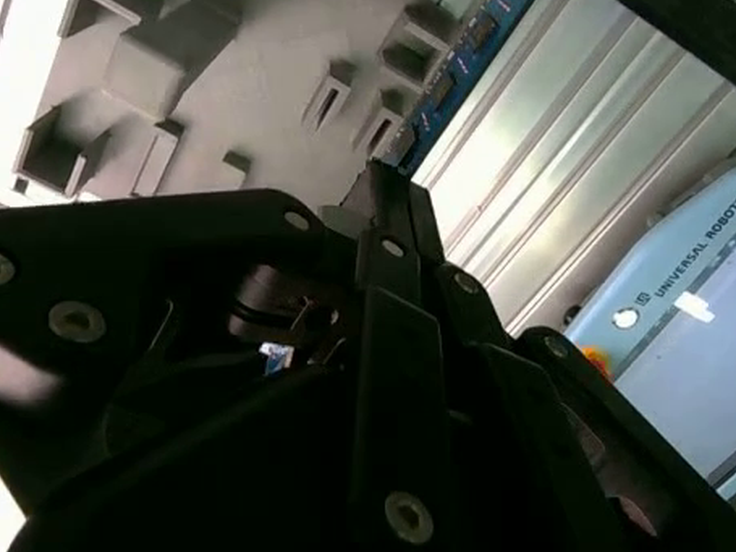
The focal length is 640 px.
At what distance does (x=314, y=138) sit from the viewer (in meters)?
0.403

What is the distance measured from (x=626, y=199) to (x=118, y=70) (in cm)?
33.3

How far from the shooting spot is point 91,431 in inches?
2.94

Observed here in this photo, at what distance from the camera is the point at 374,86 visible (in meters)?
0.386

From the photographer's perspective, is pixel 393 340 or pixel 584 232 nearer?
pixel 393 340

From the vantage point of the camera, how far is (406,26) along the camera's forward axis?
1.093ft

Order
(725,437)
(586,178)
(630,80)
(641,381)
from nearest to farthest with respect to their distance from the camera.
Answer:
(630,80)
(586,178)
(641,381)
(725,437)

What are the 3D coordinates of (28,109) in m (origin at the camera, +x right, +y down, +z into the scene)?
(-0.219, -0.108, 0.400)

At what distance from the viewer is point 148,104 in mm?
252

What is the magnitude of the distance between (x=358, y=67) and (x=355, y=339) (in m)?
0.315

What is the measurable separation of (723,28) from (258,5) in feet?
0.789

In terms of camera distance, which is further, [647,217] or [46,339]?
[647,217]

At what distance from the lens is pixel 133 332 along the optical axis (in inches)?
3.03

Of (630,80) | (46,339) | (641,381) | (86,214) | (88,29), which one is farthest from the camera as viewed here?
(641,381)

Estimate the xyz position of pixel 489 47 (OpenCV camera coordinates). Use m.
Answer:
(0.032, -0.060, 0.168)

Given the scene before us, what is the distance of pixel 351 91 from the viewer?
388 millimetres

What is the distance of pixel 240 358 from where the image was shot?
4.27 inches

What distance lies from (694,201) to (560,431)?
35.2cm

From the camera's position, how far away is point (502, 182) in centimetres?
42.7

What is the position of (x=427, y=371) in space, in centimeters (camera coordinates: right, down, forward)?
(0.8, 1.4, 9.2)
